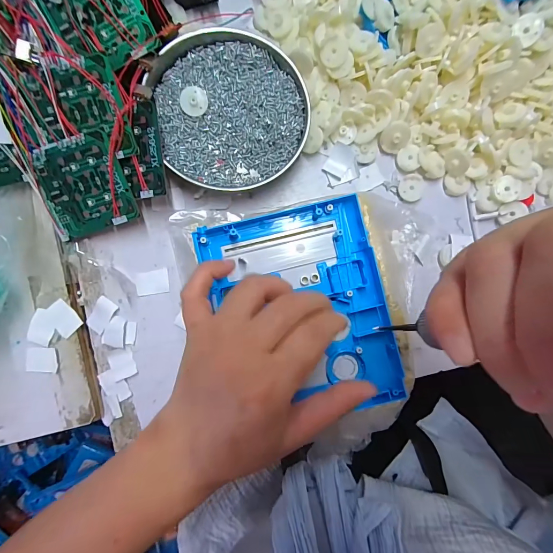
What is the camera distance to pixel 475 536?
0.196m

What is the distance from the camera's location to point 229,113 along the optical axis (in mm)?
281

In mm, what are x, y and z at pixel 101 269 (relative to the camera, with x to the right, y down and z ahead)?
(-156, -6, 284)

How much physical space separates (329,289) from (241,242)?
0.081 meters

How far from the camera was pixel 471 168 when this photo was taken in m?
0.283

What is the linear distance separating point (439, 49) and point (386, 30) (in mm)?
47

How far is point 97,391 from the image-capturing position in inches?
10.88

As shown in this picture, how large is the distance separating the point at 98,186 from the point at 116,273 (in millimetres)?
76

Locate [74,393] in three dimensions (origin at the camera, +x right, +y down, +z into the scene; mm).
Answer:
(-171, 99, 269)

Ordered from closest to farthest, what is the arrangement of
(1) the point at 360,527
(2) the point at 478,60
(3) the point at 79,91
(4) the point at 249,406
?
(4) the point at 249,406
(1) the point at 360,527
(3) the point at 79,91
(2) the point at 478,60

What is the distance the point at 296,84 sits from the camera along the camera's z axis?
27.4 cm

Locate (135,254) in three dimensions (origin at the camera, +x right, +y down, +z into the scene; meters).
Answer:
(-0.127, -0.020, 0.287)

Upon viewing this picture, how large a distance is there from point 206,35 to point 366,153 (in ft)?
0.560

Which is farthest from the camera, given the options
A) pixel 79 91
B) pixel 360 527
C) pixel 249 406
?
pixel 79 91

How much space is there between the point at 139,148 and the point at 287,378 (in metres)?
0.212

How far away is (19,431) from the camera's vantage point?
269 millimetres

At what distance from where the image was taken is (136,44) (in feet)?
0.800

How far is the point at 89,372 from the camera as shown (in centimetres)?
27.3

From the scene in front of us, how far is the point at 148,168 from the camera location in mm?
254

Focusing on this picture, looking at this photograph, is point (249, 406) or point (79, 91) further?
point (79, 91)

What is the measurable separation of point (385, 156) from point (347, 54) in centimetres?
9.0

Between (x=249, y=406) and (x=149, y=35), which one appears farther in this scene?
(x=149, y=35)
